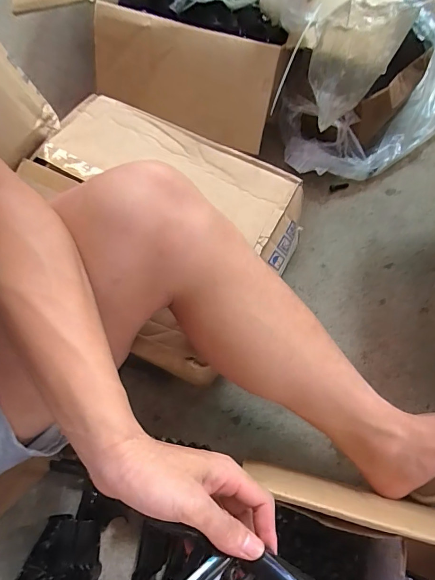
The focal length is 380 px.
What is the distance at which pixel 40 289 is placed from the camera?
0.296m

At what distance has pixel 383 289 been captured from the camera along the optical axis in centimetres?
56.5

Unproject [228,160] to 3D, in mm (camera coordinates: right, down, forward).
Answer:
(20, -155, 525)

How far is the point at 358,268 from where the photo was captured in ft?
1.905

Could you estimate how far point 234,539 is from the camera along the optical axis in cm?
23.6

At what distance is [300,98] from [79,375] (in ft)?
1.723

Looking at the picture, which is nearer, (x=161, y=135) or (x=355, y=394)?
(x=355, y=394)

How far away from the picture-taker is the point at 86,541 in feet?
1.468

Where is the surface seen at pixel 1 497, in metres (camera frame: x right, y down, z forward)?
(-0.291, 0.291, 0.496)

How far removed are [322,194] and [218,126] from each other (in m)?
0.190

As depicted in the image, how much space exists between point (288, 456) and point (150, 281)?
312 millimetres

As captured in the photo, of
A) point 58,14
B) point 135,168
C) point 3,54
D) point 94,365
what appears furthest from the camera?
point 58,14

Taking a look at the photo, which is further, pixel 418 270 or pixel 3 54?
pixel 418 270

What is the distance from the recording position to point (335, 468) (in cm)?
46.6

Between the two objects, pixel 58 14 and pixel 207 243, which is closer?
pixel 207 243

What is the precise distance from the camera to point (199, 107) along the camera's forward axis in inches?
23.96

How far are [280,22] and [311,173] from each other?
0.196 meters

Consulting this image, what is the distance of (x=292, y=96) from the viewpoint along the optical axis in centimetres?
61.5

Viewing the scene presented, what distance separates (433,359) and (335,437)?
0.729ft

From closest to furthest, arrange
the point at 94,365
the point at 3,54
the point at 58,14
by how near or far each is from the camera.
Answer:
1. the point at 94,365
2. the point at 3,54
3. the point at 58,14

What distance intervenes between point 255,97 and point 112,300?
0.381 meters

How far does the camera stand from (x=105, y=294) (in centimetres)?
36.4

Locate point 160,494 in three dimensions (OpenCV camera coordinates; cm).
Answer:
(-3.7, 14.1, 23.7)
